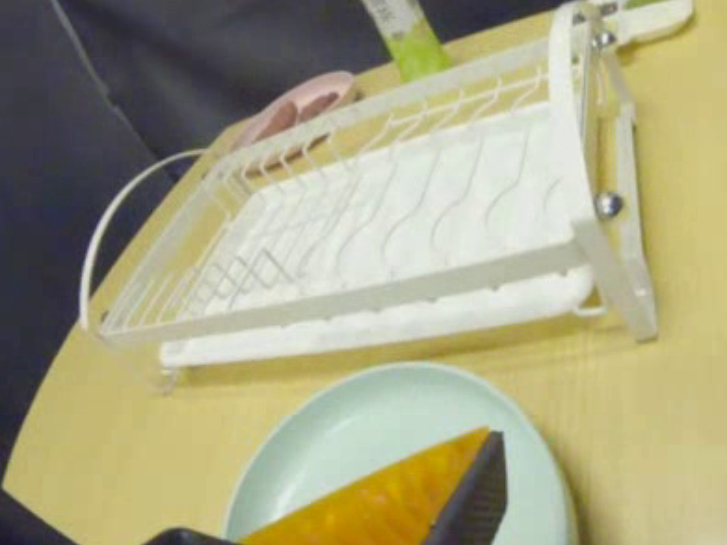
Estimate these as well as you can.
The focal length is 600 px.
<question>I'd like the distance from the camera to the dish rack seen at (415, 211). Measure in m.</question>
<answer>around 0.444 m</answer>
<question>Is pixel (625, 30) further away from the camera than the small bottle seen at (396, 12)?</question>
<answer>no</answer>
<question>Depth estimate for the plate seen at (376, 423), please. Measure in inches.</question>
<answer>around 12.2 in</answer>
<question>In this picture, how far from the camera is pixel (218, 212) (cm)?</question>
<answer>around 70.6 cm</answer>
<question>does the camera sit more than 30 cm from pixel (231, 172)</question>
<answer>yes</answer>
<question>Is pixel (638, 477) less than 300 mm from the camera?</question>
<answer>yes</answer>
